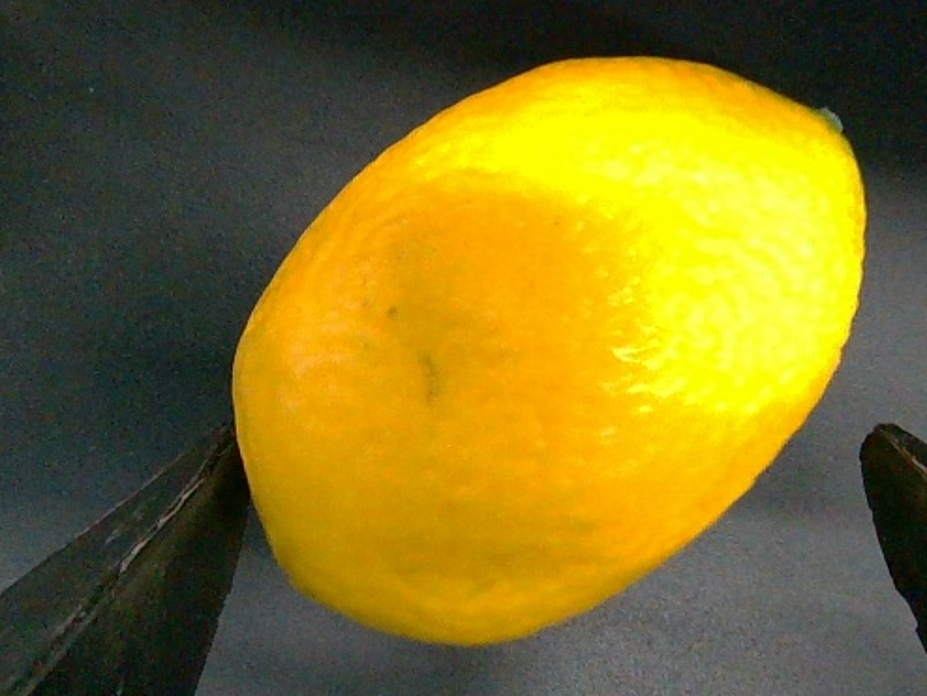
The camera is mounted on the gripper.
Do you know how wide the lemon near [547, 351] is (centimeters)? Answer in JSON.
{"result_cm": 5.5}

What's the camera's distance to the lemon near [547, 351] (centimeters)? Answer in JSON.
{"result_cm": 7.1}

What's the span of the lemon near [547, 351] along its longest direction (centimeters)? Answer in JSON.
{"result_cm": 8.2}

